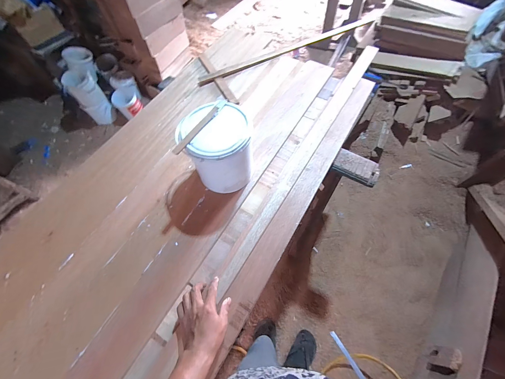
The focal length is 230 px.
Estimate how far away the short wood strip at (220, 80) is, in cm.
94.2
